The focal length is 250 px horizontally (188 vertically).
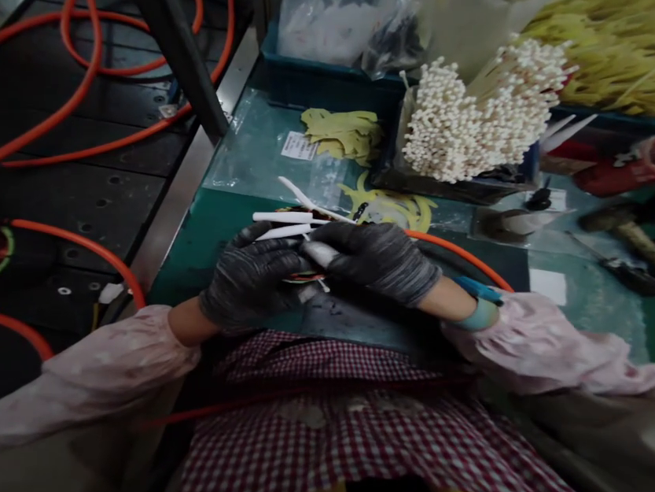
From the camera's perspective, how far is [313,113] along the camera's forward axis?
39.6 cm

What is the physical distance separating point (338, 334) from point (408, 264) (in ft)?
0.589

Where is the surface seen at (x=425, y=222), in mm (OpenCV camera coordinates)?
(140, -46, 386)

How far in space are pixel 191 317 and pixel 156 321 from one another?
36 mm

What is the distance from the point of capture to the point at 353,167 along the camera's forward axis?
39.4cm

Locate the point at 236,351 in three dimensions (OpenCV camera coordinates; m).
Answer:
(-0.145, 0.223, 0.375)

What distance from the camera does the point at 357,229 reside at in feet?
0.699

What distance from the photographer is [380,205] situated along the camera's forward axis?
0.384m

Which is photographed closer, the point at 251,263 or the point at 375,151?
the point at 251,263

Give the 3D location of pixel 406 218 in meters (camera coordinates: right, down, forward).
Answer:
(0.113, -0.054, 0.382)

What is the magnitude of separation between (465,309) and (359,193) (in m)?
0.247

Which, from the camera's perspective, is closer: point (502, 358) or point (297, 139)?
point (502, 358)

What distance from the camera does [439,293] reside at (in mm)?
228

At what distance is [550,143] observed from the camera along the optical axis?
410 millimetres

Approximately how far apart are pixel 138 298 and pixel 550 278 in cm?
57.4

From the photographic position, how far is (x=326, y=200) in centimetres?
36.8

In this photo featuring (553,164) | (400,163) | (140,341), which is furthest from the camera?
(553,164)

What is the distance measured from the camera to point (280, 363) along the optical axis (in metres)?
0.369

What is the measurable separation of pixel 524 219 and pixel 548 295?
0.151m

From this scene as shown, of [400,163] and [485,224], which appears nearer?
[400,163]

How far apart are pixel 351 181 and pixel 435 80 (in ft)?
0.544

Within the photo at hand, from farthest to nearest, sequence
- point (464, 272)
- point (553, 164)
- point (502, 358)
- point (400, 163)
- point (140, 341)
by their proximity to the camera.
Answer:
point (553, 164) > point (464, 272) > point (400, 163) > point (502, 358) > point (140, 341)

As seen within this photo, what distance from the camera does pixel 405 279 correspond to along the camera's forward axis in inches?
8.37
